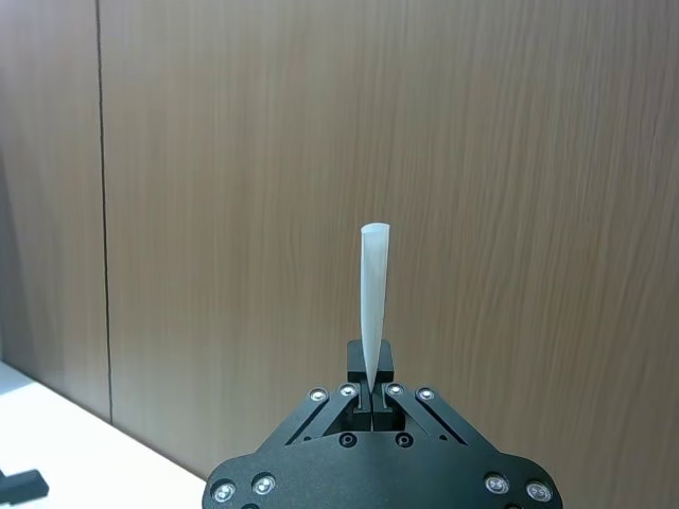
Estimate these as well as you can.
Work out which of pixel [59, 23] and the straw located at [373, 298] is closer to the camera. the straw located at [373, 298]
Report the point-to-point distance between pixel [612, 413] and the straw located at [373, 298]. about 28cm
Assess if pixel [7, 157] is at a larger distance from the camera than pixel [589, 39]. yes
Measure how much further back pixel [180, 473] is relative to pixel [628, 361]. about 26cm
